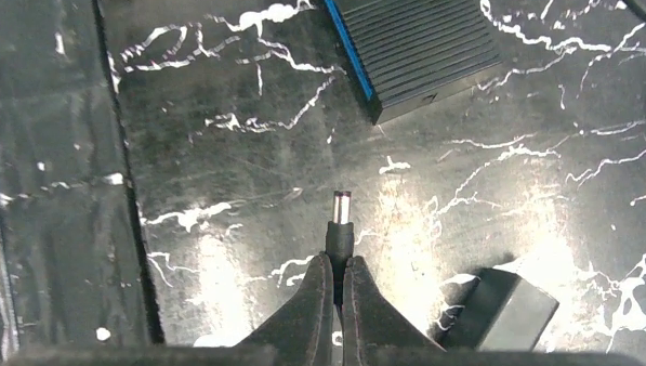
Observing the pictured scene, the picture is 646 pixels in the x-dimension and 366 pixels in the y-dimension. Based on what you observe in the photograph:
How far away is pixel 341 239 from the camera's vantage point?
0.141 m

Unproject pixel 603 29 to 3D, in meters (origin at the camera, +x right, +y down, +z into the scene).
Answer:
(0.158, -0.086, 0.259)

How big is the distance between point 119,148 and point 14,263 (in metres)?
0.076

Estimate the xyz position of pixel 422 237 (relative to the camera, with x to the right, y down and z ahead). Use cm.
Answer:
(5.2, 2.9, 24.2)

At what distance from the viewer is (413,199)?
24.4cm

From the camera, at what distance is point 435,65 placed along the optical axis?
222 mm

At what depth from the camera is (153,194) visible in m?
0.241

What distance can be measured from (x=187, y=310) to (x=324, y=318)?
0.529ft

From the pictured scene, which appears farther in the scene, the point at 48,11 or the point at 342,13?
the point at 48,11

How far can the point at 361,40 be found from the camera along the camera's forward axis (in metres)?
0.224

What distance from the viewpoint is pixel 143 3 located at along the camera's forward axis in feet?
0.830

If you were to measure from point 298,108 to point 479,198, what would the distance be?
0.107 m

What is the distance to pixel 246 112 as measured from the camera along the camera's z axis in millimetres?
248

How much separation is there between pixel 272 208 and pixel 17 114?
0.452ft

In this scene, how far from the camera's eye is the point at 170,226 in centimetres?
24.0

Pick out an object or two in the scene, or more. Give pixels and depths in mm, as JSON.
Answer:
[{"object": "black barrel plug", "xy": [341, 224], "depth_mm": 143}, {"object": "small black block", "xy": [503, 308], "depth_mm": 206}]
